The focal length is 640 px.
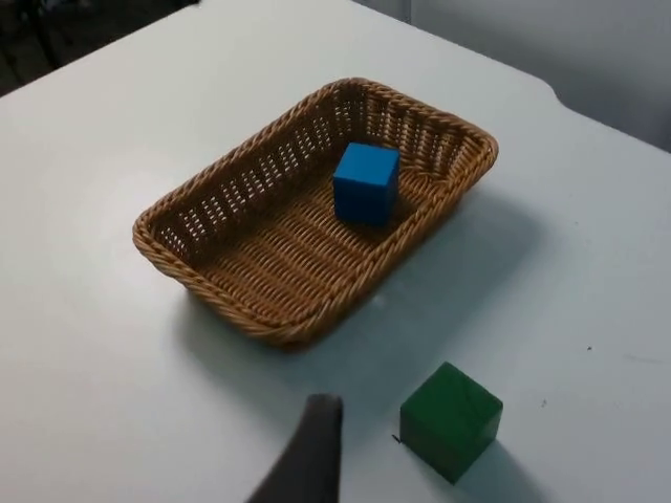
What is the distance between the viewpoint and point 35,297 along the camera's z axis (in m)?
0.571

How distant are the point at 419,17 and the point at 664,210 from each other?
17.67 inches

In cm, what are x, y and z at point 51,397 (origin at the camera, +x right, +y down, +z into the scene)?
(-21.9, 10.0, 50.1)

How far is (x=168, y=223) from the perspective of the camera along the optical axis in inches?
21.55

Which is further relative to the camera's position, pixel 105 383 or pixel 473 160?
pixel 473 160

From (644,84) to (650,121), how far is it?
1.70 inches

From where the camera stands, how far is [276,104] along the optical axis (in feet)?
2.447

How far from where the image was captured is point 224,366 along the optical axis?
0.511m

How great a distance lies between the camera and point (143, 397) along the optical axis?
19.54 inches

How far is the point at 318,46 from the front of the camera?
2.707 feet

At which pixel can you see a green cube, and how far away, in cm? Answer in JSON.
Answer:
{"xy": [450, 420], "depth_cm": 41.5}

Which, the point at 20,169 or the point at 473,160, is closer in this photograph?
the point at 473,160

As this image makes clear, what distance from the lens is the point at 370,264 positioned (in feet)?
1.595

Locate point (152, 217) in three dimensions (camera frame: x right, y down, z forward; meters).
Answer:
(-0.151, -0.044, 0.534)

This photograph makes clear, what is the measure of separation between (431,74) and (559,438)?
474 mm

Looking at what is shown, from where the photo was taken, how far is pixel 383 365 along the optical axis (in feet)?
1.656

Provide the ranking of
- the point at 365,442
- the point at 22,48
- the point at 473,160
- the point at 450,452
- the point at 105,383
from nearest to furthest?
1. the point at 450,452
2. the point at 365,442
3. the point at 105,383
4. the point at 473,160
5. the point at 22,48

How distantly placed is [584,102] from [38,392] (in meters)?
0.660
